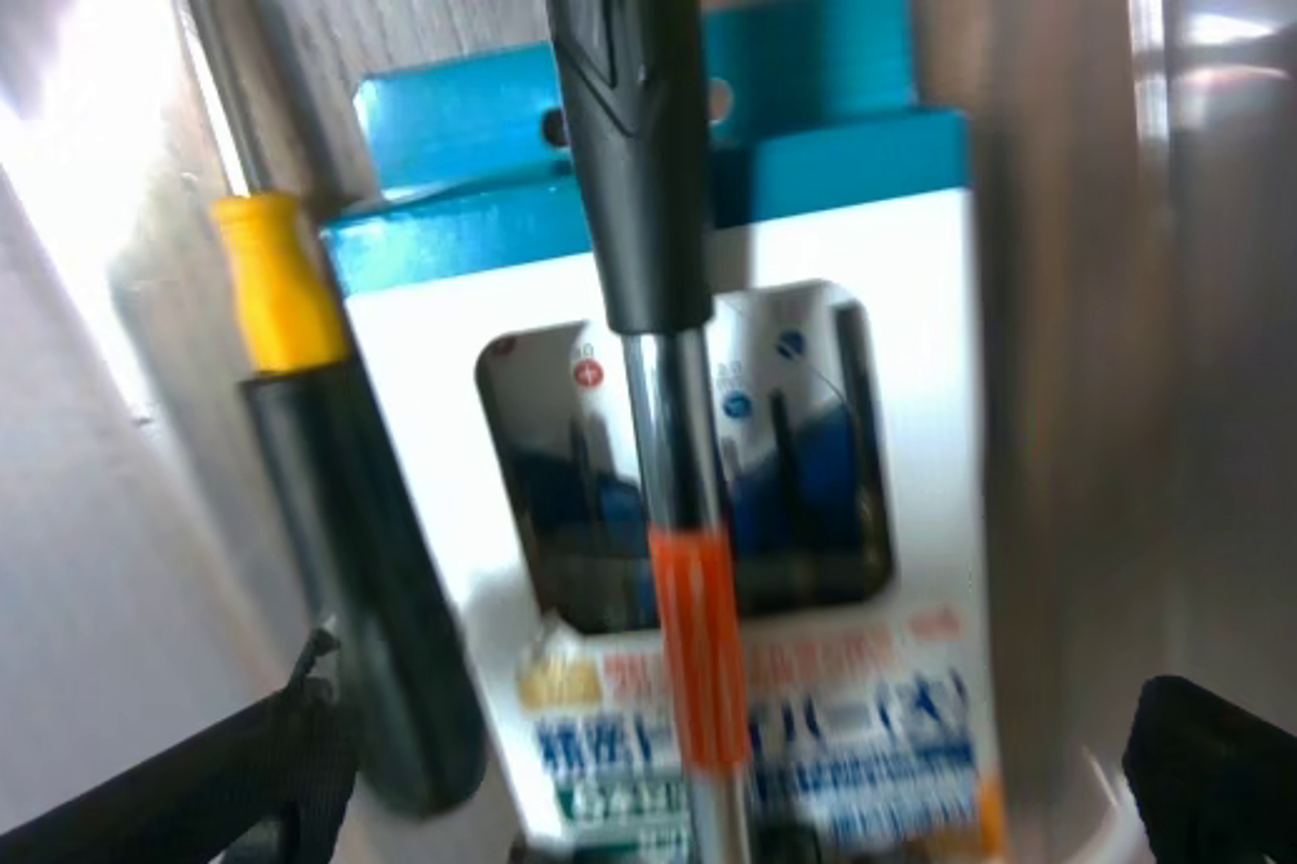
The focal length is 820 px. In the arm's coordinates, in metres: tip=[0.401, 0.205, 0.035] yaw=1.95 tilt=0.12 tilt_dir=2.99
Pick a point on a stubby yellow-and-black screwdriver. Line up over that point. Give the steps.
Stubby yellow-and-black screwdriver: at (371, 579)
Spot straight below the gripper: (729, 710)
Error right in the picture: about -0.052 m
Error up in the picture: about 0.006 m
Picture right, in the arm's axes = (cos(yaw), sin(yaw)) = (cos(1.95), sin(1.95)) = (-0.370, 0.929)
Picture up, in the arm's axes = (-sin(yaw), cos(yaw)) = (-0.929, -0.370)
Move = error right * picture right + error up * picture up = -0.052 * (-0.370, 0.929) + 0.006 * (-0.929, -0.370) = (0.014, -0.051) m
Goal = tip + move = (0.401, 0.205) + (0.014, -0.051) = (0.415, 0.154) m
Distance to move = sqrt(0.014^2 + (-0.051)^2) = 0.053 m
Lined up already (within 0.02 m)? 0.053 >= 0.02, so no
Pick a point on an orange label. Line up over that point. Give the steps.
Orange label: at (694, 574)
Spot straight below the gripper: (729, 710)
Error right in the picture: about -0.003 m
Error up in the picture: about 0.019 m
Picture right, in the arm's axes = (cos(yaw), sin(yaw)) = (cos(1.95), sin(1.95)) = (-0.370, 0.929)
Picture up, in the arm's axes = (-sin(yaw), cos(yaw)) = (-0.929, -0.370)
Move = error right * picture right + error up * picture up = -0.003 * (-0.370, 0.929) + 0.019 * (-0.929, -0.370) = (-0.017, -0.010) m
Goal = tip + move = (0.401, 0.205) + (-0.017, -0.010) = (0.384, 0.195) m
Distance to move = sqrt((-0.017)^2 + (-0.010)^2) = 0.01972 m
Lined up already (within 0.02 m)? 0.01972 < 0.02, so yes
